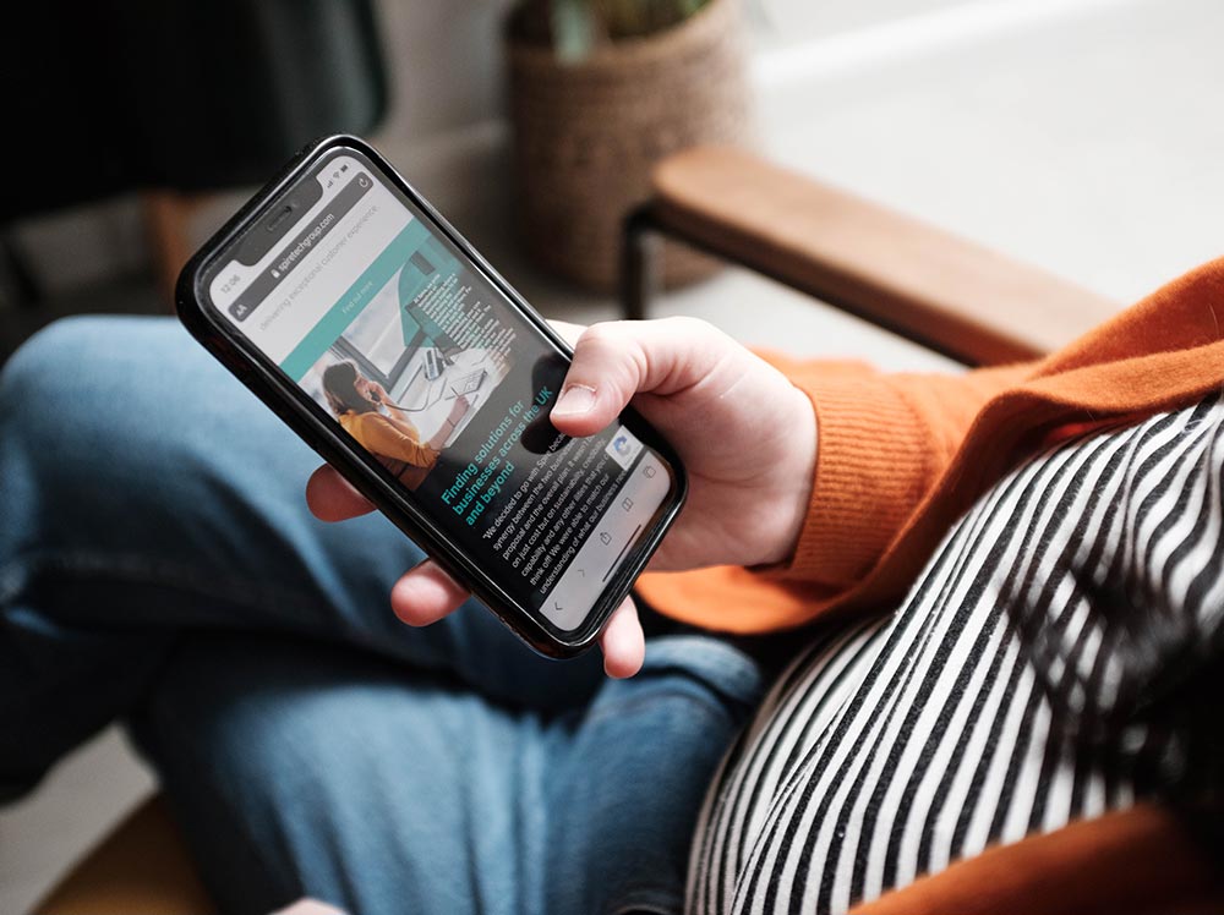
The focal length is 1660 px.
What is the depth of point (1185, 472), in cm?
39.7
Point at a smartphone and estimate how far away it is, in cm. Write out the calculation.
Position in the image: (430, 393)
Edge pixels: (250, 202), (624, 595)
Apparent size = √((624 − 250)² + (595 − 202)²) = 543 px
Physical size ≈ 14.8 cm
Distance = focal length × physical size ÷ apparent size = 1660 × 14.8 ÷ 543 = 45.2 cm
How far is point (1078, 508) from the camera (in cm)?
41.4
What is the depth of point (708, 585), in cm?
53.6
